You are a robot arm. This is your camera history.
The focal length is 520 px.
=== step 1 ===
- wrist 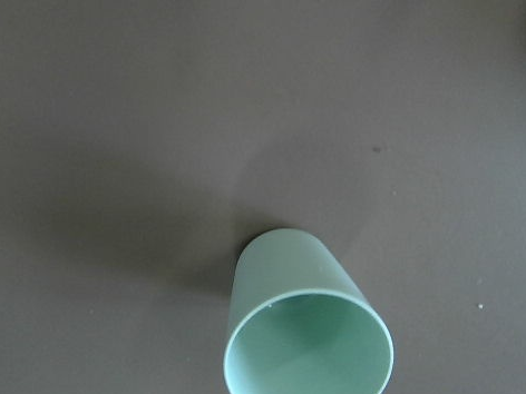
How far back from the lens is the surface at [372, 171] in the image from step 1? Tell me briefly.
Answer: The surface at [372, 171] in the image from step 1 sits about 29.3 centimetres away.
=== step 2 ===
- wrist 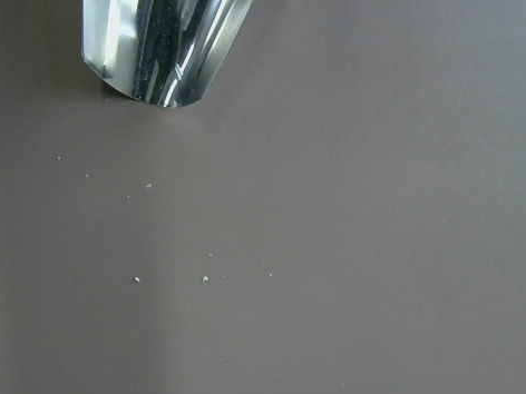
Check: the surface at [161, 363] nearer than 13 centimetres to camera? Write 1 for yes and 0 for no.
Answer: 0
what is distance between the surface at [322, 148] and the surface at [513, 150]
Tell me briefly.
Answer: I'd say 10.9 centimetres.
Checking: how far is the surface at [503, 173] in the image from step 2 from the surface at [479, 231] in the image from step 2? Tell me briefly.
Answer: I'd say 3.6 centimetres.
